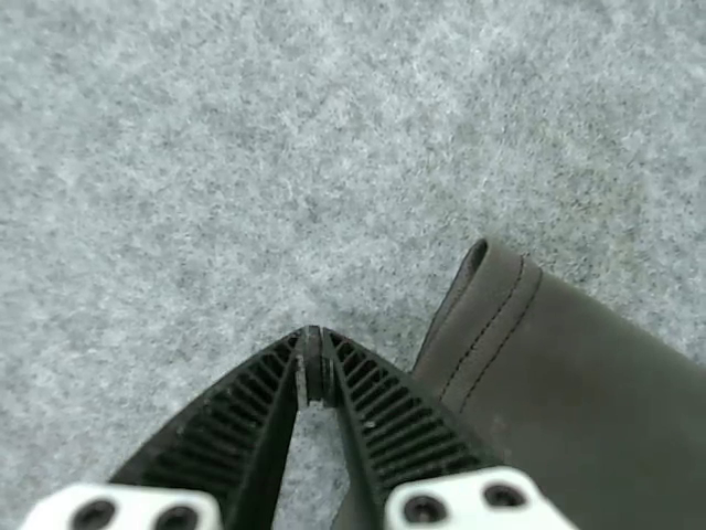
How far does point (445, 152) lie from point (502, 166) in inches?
0.70

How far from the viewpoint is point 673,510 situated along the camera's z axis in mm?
146

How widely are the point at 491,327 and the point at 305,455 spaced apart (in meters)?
0.06

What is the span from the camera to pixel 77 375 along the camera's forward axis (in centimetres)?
13.4

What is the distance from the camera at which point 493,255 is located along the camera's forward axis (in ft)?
0.43

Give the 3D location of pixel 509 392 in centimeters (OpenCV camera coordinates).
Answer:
(4.6, 3.6, 13.6)

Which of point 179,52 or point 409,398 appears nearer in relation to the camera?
point 409,398

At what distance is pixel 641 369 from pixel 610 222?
4.4cm

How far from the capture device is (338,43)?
0.459ft

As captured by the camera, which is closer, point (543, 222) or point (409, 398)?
point (409, 398)

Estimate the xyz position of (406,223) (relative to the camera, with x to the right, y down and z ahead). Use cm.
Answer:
(1.9, -1.0, 14.3)

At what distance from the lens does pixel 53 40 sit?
129 millimetres

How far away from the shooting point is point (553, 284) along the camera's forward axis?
133 mm

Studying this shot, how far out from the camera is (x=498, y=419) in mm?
137

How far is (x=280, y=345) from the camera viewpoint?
11.8 centimetres

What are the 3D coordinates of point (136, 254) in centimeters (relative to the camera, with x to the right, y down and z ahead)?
(-5.4, -0.1, 13.4)

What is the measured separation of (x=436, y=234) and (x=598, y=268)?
0.170 ft

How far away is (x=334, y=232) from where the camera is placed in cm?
14.1

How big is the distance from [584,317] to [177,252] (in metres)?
0.11

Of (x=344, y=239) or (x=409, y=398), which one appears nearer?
(x=409, y=398)

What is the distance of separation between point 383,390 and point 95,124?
0.10 metres
